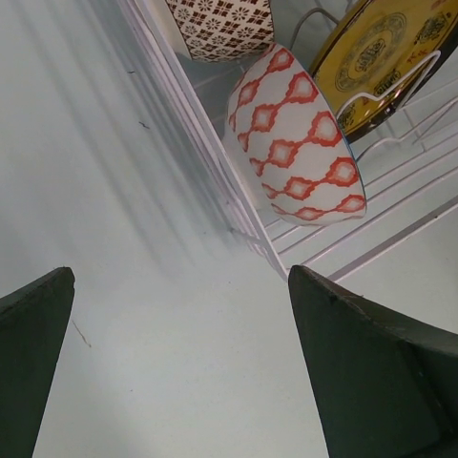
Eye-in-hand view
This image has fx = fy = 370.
The brown-patterned bowl at <219, 23> sits 14.6 cm from the gripper's fingertips.
For the fingers to line up with the red-patterned bowl at <296, 143>, the hand should shift 5.8 cm to the right.
In the pointing direction, the distance still to close between the jaws and the red-patterned bowl at <296, 143> is 7.1 cm.
The side of the gripper that the yellow plate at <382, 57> is on is the right.
